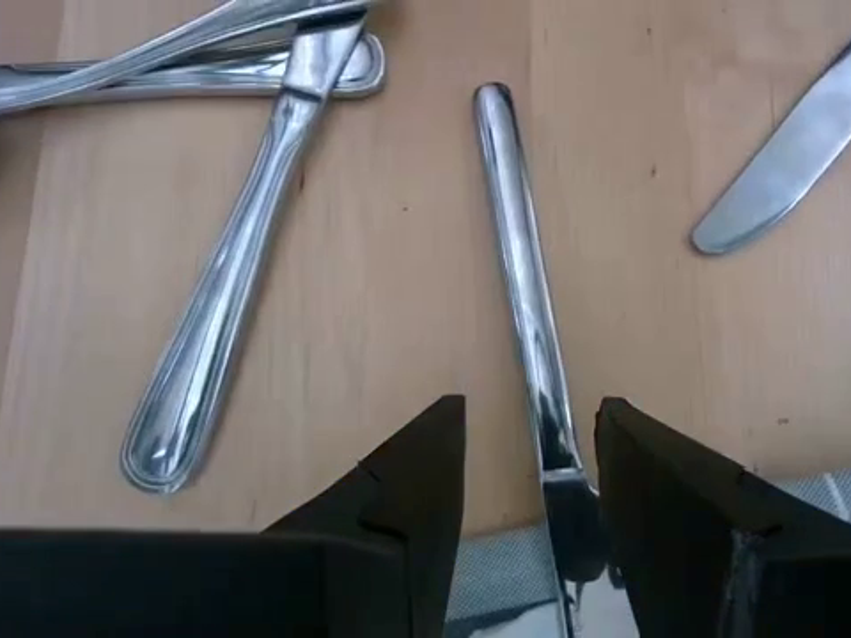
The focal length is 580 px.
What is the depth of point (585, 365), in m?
0.156
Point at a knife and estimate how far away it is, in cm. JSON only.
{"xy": [819, 126], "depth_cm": 17.0}
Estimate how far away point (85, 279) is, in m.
0.155
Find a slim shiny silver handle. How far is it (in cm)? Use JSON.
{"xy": [178, 410], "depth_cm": 14.7}
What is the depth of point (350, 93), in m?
0.165
